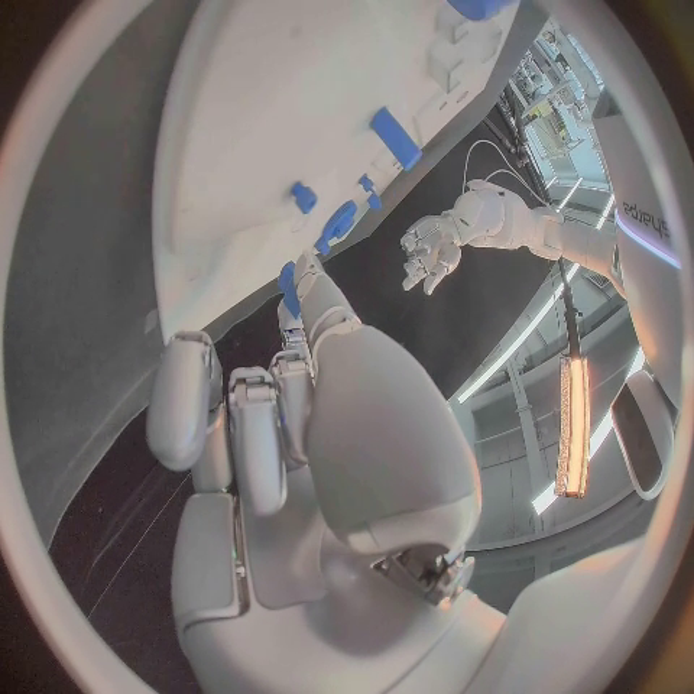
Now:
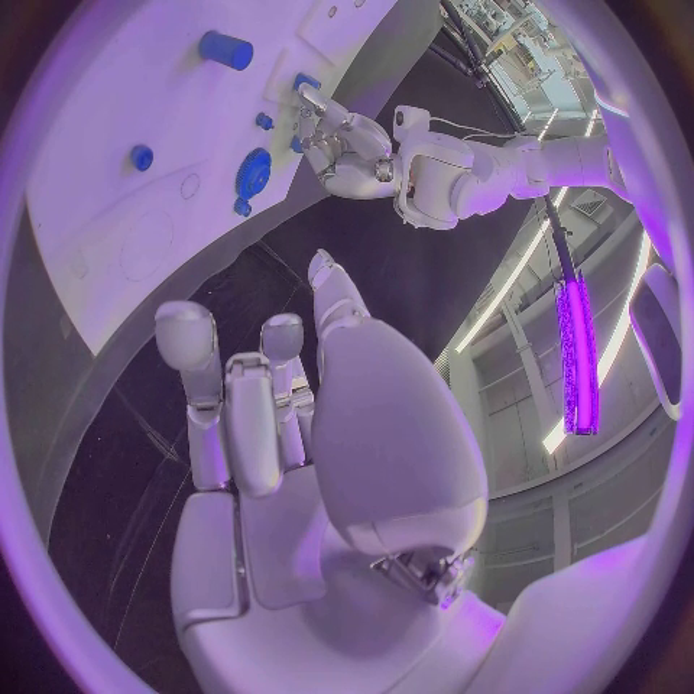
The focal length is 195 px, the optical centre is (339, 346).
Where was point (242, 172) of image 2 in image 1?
[334, 217]
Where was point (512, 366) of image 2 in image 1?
[510, 424]
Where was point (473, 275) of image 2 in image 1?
[485, 333]
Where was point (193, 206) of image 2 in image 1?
[293, 238]
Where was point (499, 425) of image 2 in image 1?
[491, 480]
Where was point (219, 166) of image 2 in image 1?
[322, 210]
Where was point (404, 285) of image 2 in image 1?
[420, 332]
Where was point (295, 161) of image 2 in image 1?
[364, 211]
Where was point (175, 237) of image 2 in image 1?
[271, 262]
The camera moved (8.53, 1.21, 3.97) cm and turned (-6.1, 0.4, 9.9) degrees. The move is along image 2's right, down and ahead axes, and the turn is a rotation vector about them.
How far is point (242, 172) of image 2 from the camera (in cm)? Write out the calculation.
Same point in image 1: (334, 217)
Lens distortion: too large to triangulate
Estimated depth ~ 18.5 cm
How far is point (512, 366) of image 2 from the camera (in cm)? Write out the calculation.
Same point in image 1: (510, 424)
Lens distortion: too large to triangulate
Estimated depth ~ 201.4 cm
